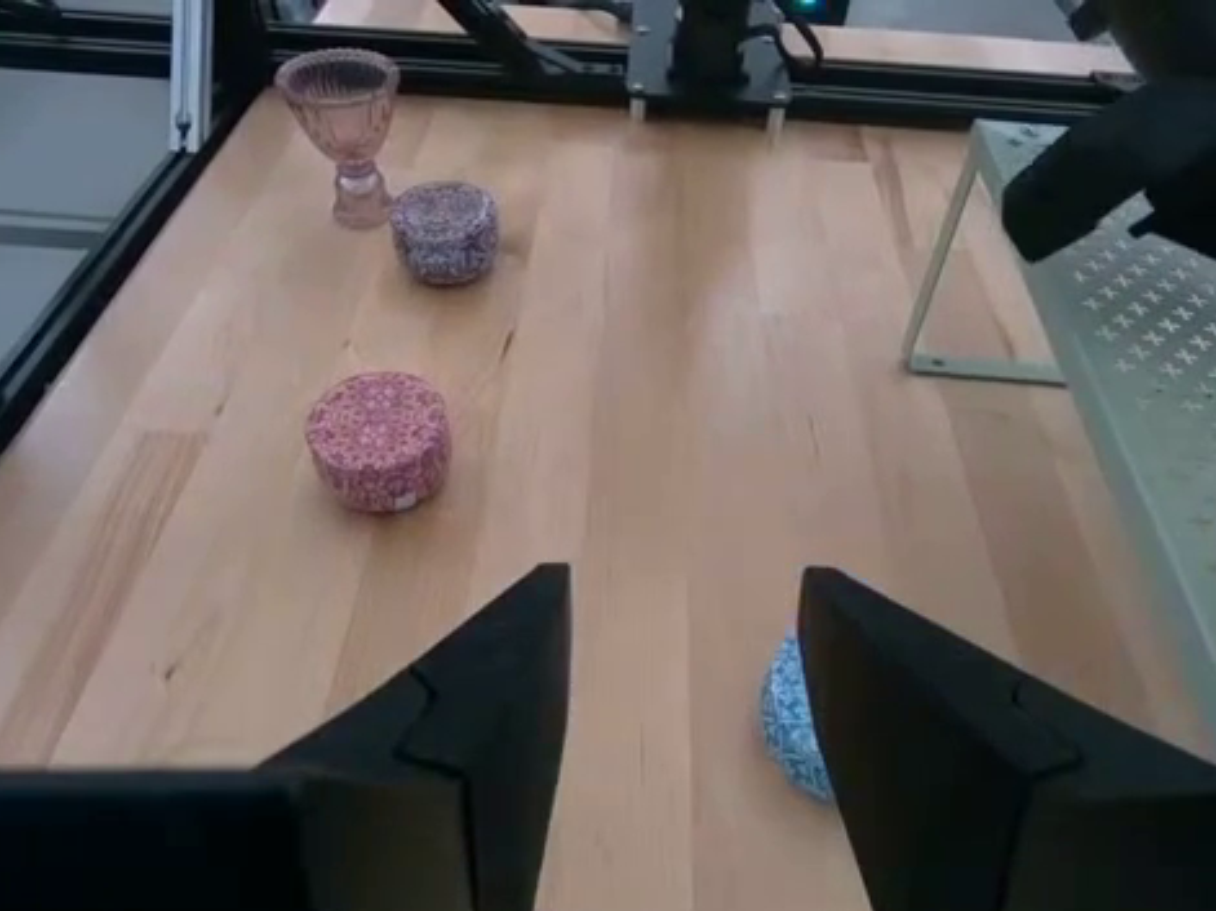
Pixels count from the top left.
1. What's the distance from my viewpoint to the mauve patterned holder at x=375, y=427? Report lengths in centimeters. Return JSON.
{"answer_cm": 37}
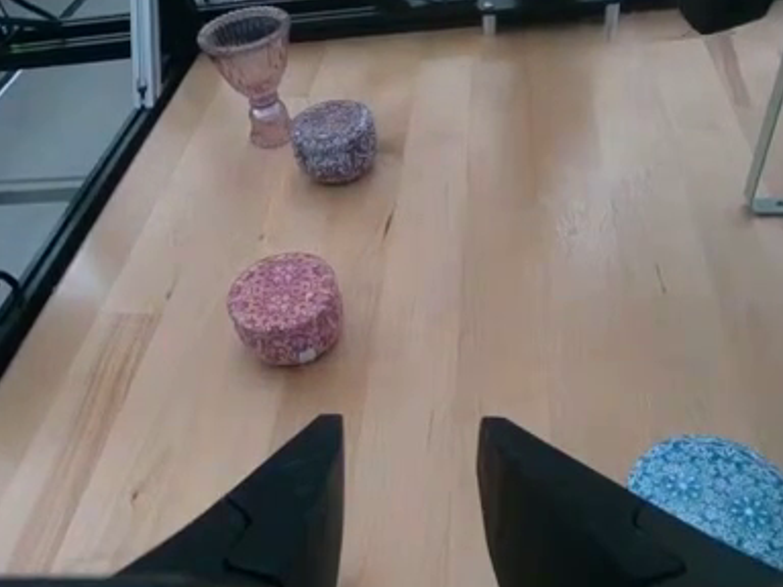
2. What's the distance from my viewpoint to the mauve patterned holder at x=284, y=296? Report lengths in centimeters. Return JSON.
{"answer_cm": 36}
